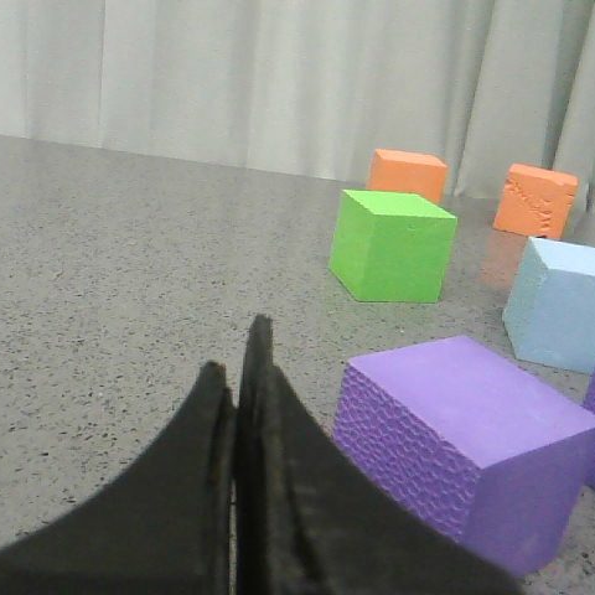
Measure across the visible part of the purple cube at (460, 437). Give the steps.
Real span ≈ 8.5 cm
Opposite edges: (346, 369), (573, 505)
Span in pixels = √((573 - 346)² + (505 - 369)²) = 265 px
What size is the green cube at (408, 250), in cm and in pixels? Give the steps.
Real span ≈ 8.2 cm
Opposite edges: (333, 238), (449, 258)
Span in pixels = √((449 - 333)² + (258 - 238)²) = 118 px
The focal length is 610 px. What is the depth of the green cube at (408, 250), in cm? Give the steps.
Depth = focal length × real span / span in pixels = 610 × 8.2 / 118 = 42.4 cm
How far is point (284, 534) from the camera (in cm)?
7.0
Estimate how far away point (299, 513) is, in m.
0.069
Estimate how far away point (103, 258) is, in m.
0.427
